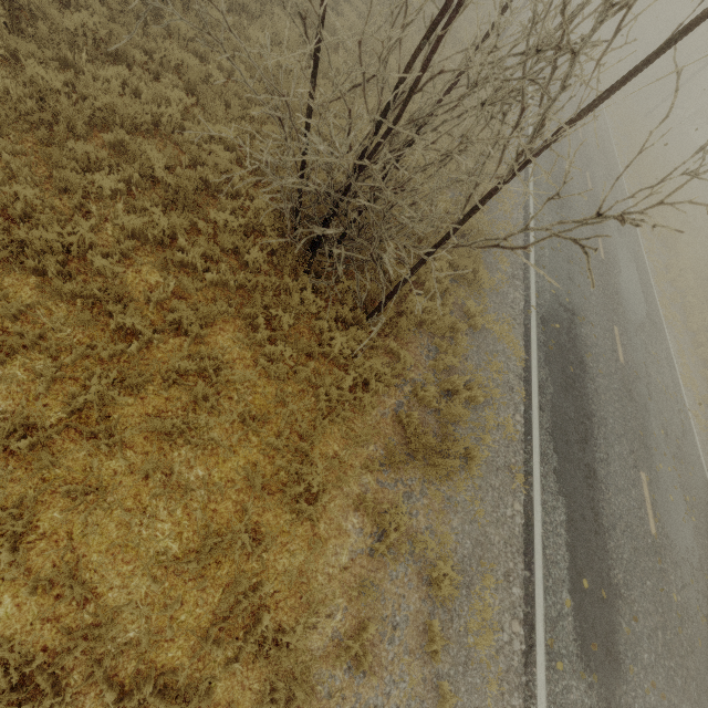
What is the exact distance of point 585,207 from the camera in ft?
49.8

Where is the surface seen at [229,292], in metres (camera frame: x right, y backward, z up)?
(-2.27, -6.45, 1.12)

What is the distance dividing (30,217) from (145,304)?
80.9 inches

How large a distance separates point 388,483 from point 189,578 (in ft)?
10.6

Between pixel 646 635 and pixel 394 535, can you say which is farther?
pixel 646 635

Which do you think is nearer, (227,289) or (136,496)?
(136,496)

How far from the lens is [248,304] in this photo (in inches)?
239

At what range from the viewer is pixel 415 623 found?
539 cm

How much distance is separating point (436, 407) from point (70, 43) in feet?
32.8

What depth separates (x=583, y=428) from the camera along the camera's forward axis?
8.84 meters

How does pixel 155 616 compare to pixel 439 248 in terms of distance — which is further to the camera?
pixel 439 248

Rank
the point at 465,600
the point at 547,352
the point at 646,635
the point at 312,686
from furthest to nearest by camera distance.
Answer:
the point at 547,352
the point at 646,635
the point at 465,600
the point at 312,686

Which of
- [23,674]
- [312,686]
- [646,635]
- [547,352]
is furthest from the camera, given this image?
[547,352]

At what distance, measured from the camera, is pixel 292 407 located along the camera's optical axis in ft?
18.2

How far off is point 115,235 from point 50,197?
3.49 ft

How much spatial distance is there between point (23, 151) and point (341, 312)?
5808 millimetres

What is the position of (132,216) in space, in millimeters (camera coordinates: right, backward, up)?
(-3370, -5379, 2093)

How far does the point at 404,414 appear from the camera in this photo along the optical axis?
256 inches

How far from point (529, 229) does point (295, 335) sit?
158 inches

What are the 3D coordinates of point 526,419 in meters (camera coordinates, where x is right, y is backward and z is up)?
(4.02, -8.27, -1.54)

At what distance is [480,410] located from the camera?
7.83 metres

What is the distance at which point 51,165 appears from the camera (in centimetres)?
568

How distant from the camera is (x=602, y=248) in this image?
1412 centimetres
